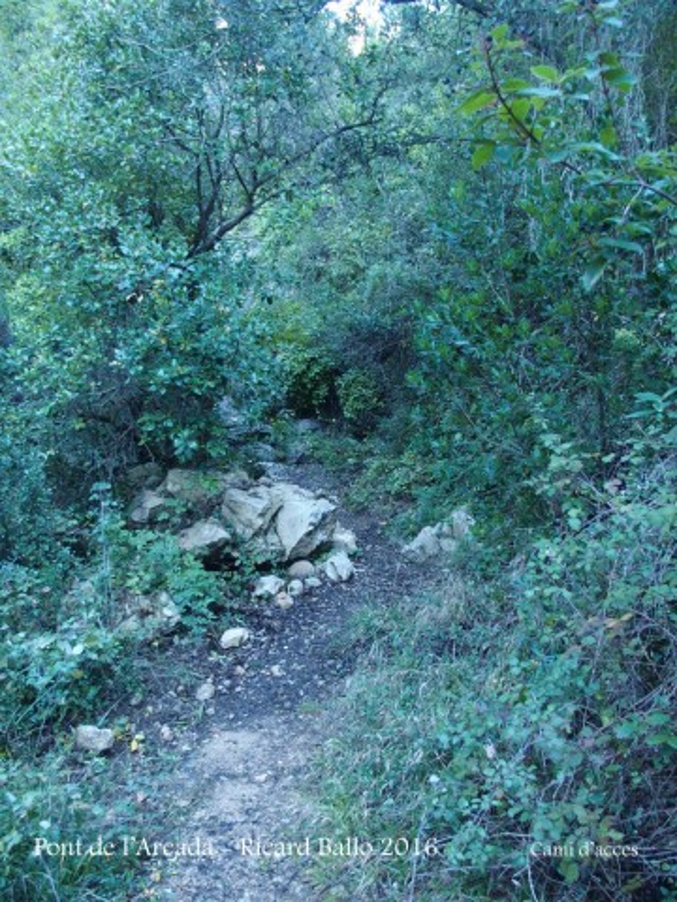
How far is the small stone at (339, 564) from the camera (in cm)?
507.8
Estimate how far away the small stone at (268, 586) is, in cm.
477.0
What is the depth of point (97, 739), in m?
3.266
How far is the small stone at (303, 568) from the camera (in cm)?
505.5
